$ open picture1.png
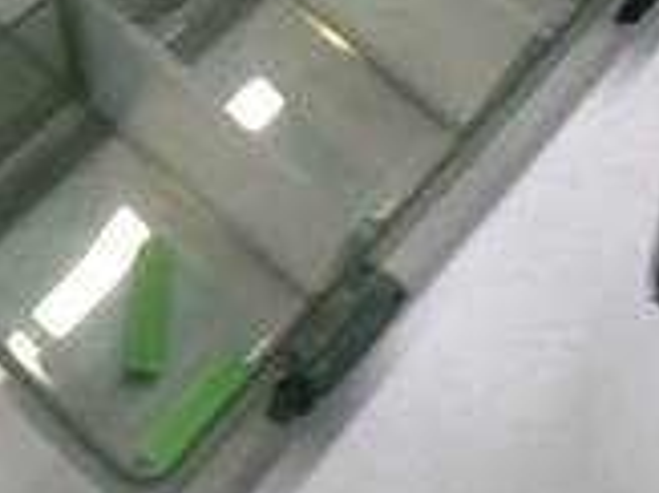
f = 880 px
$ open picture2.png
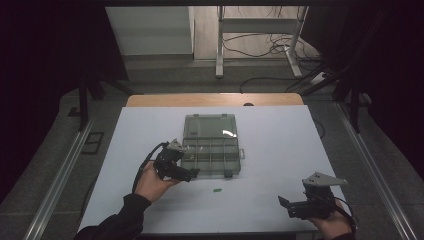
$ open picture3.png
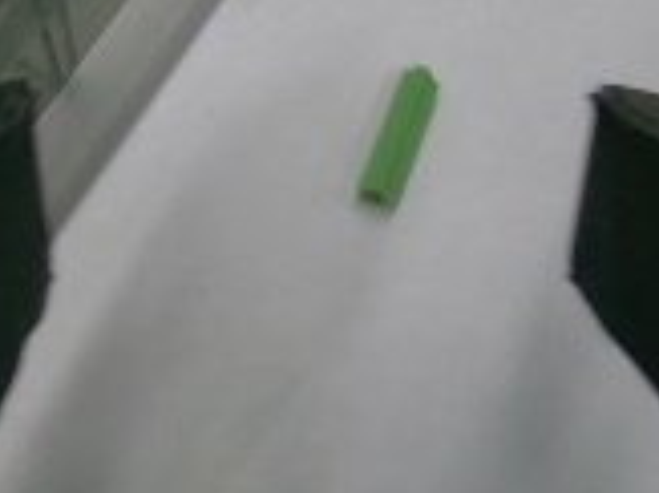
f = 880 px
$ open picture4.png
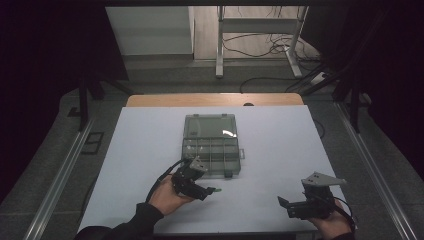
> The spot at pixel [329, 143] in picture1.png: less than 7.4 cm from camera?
No.
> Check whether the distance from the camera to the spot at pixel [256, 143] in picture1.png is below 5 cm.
No.
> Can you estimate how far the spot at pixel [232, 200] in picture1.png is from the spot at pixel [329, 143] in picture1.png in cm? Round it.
3 cm.
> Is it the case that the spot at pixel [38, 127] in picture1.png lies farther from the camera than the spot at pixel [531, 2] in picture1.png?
No.
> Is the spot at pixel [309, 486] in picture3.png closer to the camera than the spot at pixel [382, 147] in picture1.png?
Yes.
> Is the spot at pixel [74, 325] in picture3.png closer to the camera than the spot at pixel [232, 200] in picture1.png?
Yes.
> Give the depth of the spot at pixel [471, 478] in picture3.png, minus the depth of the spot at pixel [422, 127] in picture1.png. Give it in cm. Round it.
-5 cm.
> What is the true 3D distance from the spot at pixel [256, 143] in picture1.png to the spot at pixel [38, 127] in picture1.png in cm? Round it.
6 cm.
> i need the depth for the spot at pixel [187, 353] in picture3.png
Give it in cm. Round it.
14 cm.
